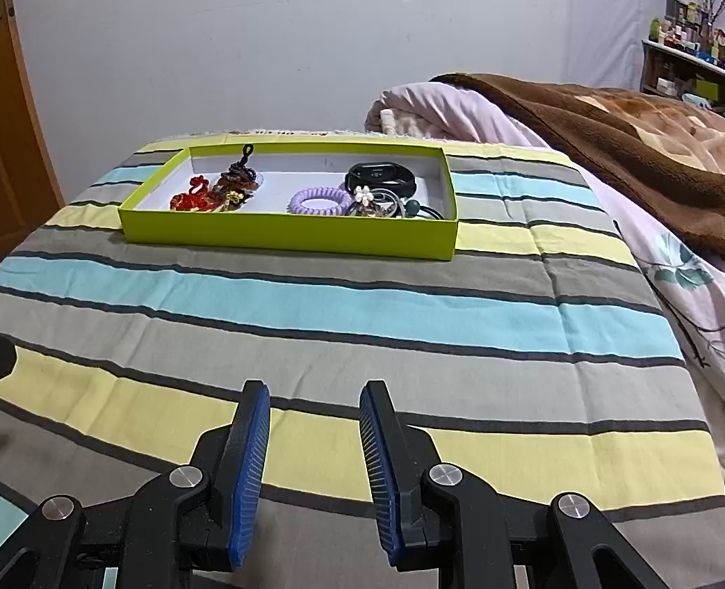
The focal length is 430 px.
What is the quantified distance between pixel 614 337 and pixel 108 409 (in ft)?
1.035

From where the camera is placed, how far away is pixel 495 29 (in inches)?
54.54

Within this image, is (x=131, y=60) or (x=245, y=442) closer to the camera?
(x=245, y=442)

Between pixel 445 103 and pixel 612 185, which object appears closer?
pixel 612 185

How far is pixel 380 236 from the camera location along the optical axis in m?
0.306

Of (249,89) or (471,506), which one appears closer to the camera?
(471,506)

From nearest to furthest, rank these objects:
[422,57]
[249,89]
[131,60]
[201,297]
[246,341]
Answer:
[246,341] → [201,297] → [131,60] → [249,89] → [422,57]

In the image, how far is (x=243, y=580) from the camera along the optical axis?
14.1 cm

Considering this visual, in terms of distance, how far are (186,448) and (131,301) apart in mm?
136

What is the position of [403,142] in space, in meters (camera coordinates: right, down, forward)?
(0.053, -0.184, 0.498)

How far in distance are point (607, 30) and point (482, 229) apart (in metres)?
2.029

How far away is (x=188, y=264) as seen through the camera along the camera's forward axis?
0.308 m

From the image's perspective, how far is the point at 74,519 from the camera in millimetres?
57

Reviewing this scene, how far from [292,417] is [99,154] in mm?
1386

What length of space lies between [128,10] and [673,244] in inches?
56.38

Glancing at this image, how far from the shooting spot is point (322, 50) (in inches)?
49.03

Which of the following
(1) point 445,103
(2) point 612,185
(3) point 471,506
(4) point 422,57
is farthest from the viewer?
(4) point 422,57

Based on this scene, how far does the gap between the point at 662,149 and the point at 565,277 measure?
1.925ft

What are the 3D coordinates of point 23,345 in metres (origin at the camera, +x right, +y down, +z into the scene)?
(-0.239, 0.038, 0.233)

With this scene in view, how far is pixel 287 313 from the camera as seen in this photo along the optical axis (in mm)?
270

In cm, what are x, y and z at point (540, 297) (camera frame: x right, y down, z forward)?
(12.5, 0.2, 28.1)

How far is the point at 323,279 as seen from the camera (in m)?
0.296

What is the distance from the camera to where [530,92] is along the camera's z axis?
27.62 inches
